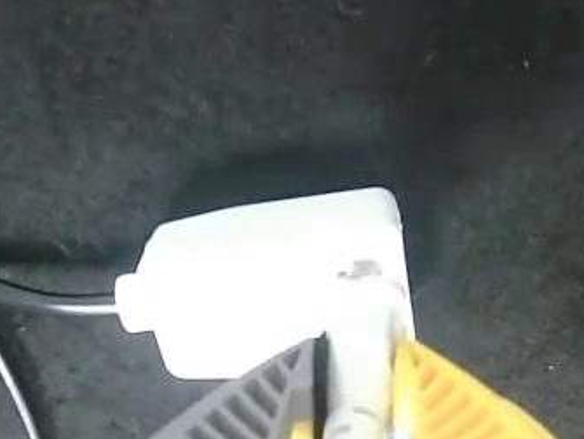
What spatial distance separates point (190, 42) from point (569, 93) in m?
0.070

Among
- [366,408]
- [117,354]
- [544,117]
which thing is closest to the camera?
[366,408]

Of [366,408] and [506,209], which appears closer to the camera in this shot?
[366,408]

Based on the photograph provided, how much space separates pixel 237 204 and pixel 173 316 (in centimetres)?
2.5

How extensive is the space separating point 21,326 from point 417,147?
0.093 m

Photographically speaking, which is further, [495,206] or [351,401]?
[495,206]

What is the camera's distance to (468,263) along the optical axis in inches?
6.32

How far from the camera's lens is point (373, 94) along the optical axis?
0.486 ft

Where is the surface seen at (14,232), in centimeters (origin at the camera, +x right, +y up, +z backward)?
(-5.6, -0.3, -16.8)

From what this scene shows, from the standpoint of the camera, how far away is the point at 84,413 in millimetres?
185

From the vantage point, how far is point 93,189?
162 millimetres

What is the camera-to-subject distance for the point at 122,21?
148mm

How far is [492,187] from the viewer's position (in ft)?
0.503

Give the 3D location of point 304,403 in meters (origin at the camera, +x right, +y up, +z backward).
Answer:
(0.002, -0.026, -0.114)

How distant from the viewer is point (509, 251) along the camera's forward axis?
0.519 ft

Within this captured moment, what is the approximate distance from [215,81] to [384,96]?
3.2 cm

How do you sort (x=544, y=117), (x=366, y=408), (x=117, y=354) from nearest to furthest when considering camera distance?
1. (x=366, y=408)
2. (x=544, y=117)
3. (x=117, y=354)

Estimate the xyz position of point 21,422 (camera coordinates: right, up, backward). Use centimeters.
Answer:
(-6.1, -4.6, -18.9)

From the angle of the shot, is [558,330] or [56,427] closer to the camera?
[558,330]

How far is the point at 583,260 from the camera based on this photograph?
15.7 centimetres

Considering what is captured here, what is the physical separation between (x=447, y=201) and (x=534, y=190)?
17 millimetres

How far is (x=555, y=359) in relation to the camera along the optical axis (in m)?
0.168

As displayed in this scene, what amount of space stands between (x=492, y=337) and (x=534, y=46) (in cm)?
6.3
